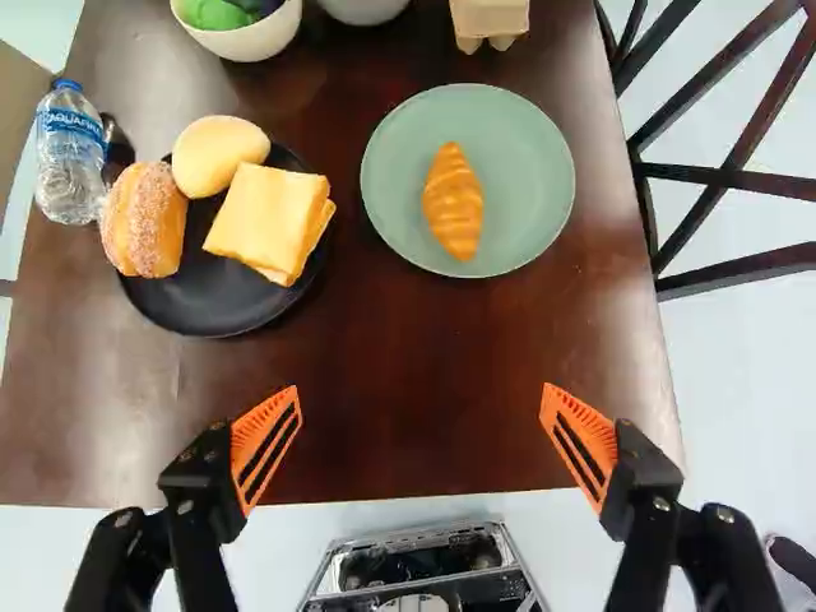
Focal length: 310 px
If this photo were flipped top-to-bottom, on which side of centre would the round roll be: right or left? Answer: Left.
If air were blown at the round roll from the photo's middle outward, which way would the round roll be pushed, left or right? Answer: Left.
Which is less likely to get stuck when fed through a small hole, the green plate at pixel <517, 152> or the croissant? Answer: The croissant.
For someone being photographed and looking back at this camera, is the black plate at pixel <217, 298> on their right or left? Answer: Right.
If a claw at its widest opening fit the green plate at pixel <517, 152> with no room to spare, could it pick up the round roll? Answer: Yes.
